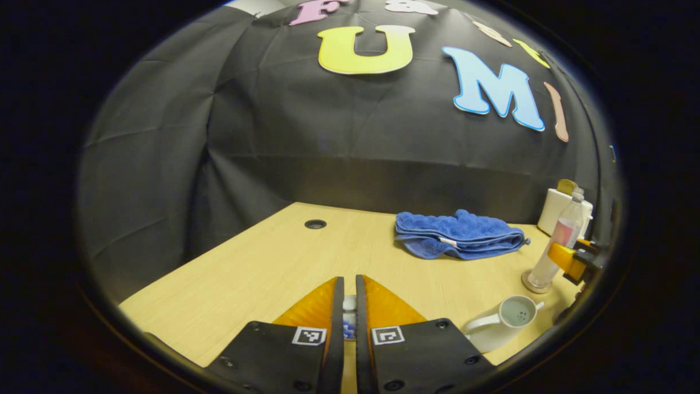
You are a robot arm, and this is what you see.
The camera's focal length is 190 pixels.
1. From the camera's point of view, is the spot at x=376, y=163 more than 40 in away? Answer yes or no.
no
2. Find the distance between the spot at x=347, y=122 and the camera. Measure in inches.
19.2 in
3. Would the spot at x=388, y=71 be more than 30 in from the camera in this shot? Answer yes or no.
no
